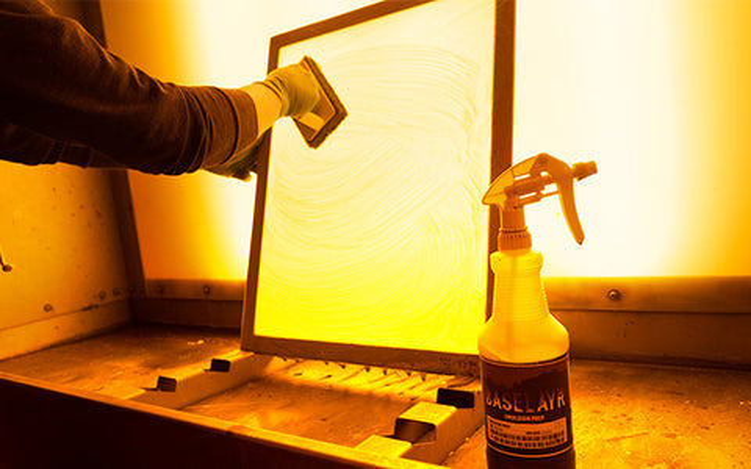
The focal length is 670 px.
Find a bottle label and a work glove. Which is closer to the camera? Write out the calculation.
Bottle label: at (528, 407), depth ≈ 63.8 cm
Work glove: at (293, 89), depth ≈ 102.1 cm
Depths: 63.8 < 102.1
Closer to the camera: bottle label
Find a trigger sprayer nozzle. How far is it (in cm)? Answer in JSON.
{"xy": [534, 191], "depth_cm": 68.7}
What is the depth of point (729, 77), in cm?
101.4
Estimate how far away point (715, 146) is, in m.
1.029
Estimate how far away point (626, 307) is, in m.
1.098
